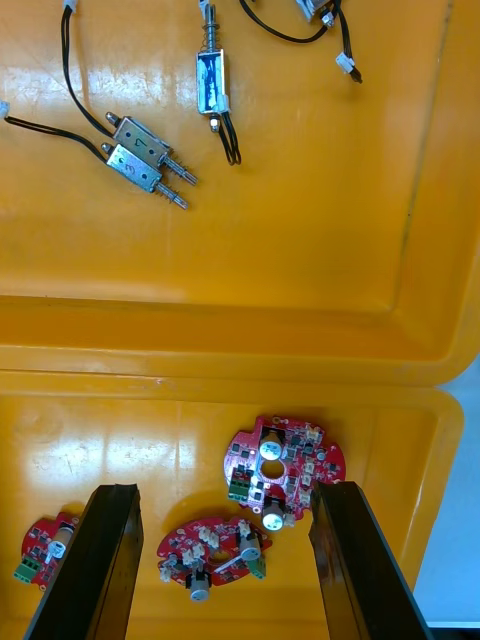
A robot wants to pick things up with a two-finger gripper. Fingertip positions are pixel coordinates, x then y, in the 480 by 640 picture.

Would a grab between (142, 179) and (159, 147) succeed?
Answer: No

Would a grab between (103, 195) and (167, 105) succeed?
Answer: Yes

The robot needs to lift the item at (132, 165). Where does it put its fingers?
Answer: [[129, 201], [177, 129]]

